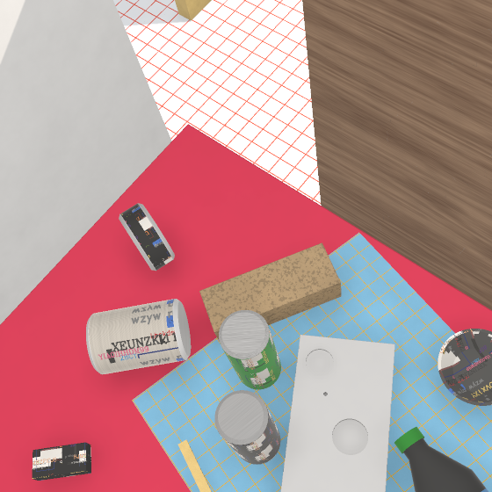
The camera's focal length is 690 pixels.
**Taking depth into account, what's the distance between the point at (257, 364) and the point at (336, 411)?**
116 millimeters

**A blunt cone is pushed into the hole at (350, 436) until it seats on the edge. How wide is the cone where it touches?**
39 millimeters

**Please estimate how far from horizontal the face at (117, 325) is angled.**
7°

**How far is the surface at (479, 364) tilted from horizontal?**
0°

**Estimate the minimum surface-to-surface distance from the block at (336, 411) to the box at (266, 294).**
34 millimeters

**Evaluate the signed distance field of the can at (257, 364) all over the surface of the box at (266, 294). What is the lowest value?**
20 millimeters

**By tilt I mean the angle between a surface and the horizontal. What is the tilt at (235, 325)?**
0°

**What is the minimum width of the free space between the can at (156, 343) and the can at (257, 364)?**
55 millimeters

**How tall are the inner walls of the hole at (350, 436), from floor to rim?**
5 millimeters

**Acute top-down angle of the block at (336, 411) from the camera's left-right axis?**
81°

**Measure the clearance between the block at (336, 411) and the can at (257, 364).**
19 millimeters

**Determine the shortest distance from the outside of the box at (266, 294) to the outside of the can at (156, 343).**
25 millimeters

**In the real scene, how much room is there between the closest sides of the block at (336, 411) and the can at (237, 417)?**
9 millimeters

